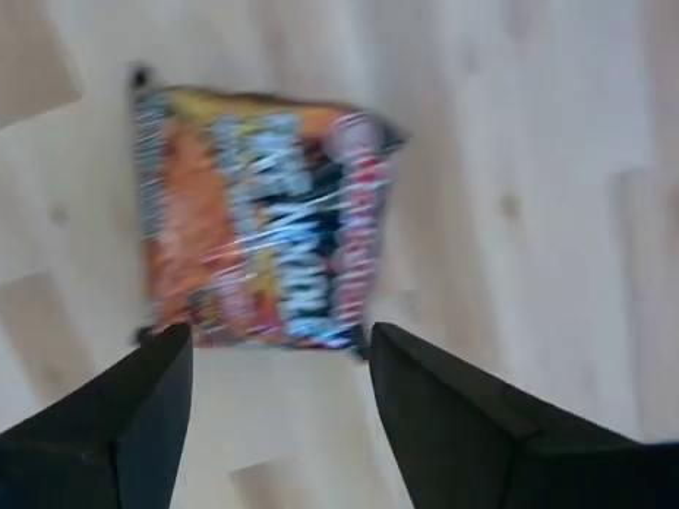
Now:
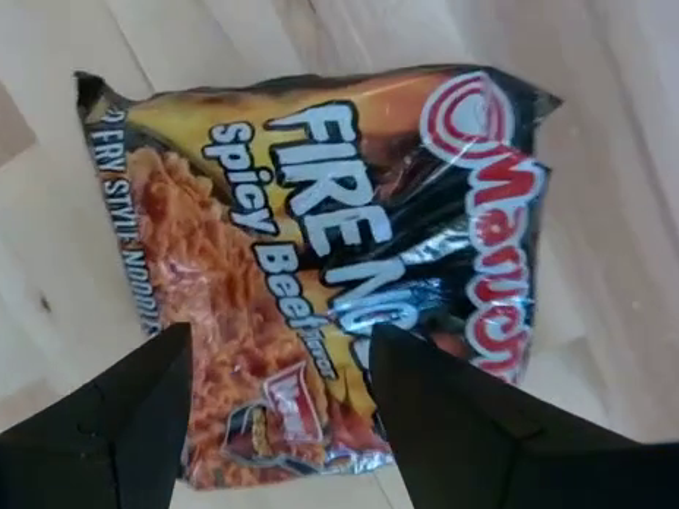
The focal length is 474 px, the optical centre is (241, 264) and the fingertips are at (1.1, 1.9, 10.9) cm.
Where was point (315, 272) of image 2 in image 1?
[258, 206]
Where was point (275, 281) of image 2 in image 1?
[233, 209]
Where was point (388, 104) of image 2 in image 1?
[312, 120]
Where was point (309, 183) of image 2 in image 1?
[263, 156]
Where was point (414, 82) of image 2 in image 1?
[328, 111]
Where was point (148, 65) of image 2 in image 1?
[175, 55]
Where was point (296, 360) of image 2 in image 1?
[238, 262]
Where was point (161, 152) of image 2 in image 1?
[183, 123]
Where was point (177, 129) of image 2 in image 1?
[194, 110]
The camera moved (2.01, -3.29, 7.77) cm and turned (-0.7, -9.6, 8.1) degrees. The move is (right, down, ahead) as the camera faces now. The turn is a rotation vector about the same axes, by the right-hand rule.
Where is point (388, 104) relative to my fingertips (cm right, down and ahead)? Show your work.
Match in image 1: (312, 120)
Lens distortion: small, but the parallax is too slight for a reliable depth
Depth ≈ 9.9 cm
Right of the camera = (x - centre x) × depth / focal length = (388 - 241) × 9.9 / 474 = 3.1 cm
Down from the camera = (y - centre y) × depth / focal length = (104 - 264) × 9.9 / 474 = -3.3 cm
Offset = (right, down, depth) - fingertips = (3.1, -3.3, 9.9) - (1.1, 1.9, 10.9) = (2.0, -5.2, -1.0) cm
Would closing now pinch that exact spot? no
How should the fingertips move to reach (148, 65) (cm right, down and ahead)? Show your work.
Match in image 1: (175, 55)
Lens distortion: small
Corrected for the turn = (175, 55) rotated by (0.7, 9.6, -8.1) degrees = (226, 57)
Parallax in x = 226 - 148 = 78 px
Pixels from centre = 226 - 241 = -15 px
Depth = (focal length × move right - pixels from centre × move ahead) / parallax = (474 × 2.01 - (-15) × 7.77) / 78 = (952.74 - (-116.55)) / 78 = 1069.29 / 78 = 13.7 cm
Right of the camera = (x - centre x) × depth / focal length = (148 - 241) × 13.7 / 474 = -2.7 cm
Down from the camera = (y - centre y) × depth / focal length = (65 - 264) × 13.7 / 474 = -5.8 cm
Offset = (right, down, depth) - fingertips = (-2.7, -5.8, 13.7) - (1.1, 1.9, 10.9) = (-3.8, -7.7, 2.8) cm
Would closing now pinch that exact spot? no
